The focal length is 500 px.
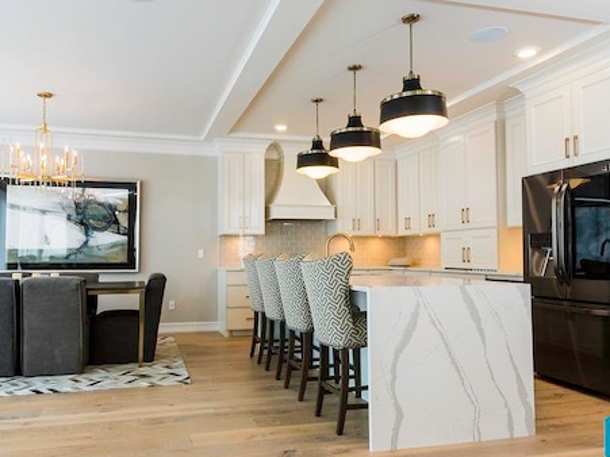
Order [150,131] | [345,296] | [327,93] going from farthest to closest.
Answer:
1. [150,131]
2. [327,93]
3. [345,296]

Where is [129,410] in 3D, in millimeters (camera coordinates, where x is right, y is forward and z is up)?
(-1174, 3196, -1215)

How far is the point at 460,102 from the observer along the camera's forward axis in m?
5.09

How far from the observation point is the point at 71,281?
3.93 metres

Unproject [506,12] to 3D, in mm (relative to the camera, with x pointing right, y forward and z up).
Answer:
(1292, 3375, 1394)

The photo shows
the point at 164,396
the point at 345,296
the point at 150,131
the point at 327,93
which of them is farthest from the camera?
the point at 150,131

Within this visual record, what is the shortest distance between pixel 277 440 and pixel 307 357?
0.80 metres

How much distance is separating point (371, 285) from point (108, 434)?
1734 mm

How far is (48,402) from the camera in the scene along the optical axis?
10.9ft

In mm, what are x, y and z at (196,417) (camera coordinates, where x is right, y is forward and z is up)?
(-689, 3083, -1201)

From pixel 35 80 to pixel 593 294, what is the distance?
4803 mm

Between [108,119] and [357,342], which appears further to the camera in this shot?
[108,119]

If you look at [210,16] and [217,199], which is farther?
[217,199]

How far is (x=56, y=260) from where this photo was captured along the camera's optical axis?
5805mm

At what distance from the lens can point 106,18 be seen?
320 cm

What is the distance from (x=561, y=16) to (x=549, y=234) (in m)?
1.63

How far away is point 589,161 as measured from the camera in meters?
3.89

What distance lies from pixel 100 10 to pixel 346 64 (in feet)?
6.36

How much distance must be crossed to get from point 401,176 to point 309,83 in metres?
2.82

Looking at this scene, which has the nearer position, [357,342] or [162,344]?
[357,342]

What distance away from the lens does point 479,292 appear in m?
2.86

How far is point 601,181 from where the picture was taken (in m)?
3.74

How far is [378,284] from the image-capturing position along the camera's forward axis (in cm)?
300
